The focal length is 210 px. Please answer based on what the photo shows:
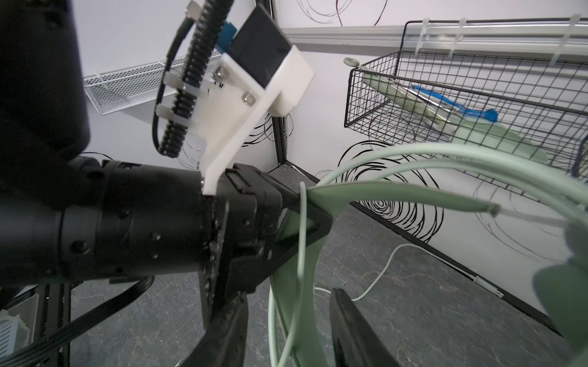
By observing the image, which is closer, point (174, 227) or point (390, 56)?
point (174, 227)

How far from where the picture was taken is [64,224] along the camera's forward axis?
0.08 m

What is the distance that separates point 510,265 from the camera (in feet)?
1.37

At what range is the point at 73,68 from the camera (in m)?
0.07

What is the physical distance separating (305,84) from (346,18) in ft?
1.54

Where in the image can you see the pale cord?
(301, 254)

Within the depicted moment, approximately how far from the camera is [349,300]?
0.08 metres

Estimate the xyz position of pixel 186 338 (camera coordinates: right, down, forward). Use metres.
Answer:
(-0.200, 0.291, 0.407)

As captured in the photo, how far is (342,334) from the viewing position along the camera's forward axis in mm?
74

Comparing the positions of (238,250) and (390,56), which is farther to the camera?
(390,56)

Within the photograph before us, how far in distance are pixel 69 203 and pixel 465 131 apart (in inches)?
13.07

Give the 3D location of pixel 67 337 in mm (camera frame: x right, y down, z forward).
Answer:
(-102, 68, 95)

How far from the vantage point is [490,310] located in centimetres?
39.9

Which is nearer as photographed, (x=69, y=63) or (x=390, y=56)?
(x=69, y=63)

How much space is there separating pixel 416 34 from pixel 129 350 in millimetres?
756

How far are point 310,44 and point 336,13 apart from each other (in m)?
0.11

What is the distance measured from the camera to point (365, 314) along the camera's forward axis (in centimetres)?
41.3

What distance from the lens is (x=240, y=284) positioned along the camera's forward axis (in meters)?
0.10
